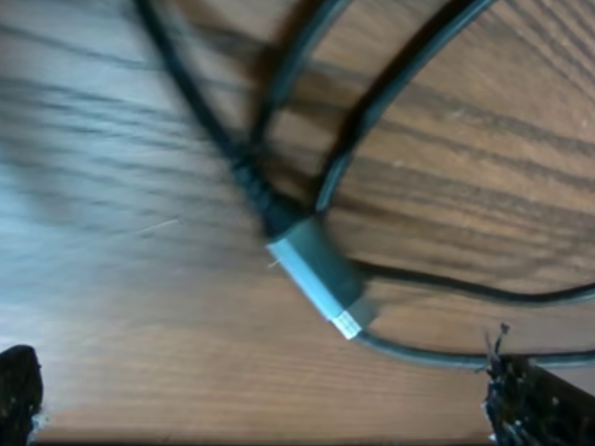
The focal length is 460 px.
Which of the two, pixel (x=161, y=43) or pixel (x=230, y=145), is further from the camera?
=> Pixel (x=230, y=145).
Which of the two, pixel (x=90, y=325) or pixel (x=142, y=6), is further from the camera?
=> Pixel (x=90, y=325).
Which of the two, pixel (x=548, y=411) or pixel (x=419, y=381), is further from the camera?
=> Pixel (x=419, y=381).
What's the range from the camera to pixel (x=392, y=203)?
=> 130 millimeters.
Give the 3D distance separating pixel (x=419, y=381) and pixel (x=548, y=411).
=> 154 millimeters.
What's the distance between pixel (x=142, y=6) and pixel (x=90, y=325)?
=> 96 millimeters.
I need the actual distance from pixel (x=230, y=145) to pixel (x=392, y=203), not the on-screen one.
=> 51 millimeters.
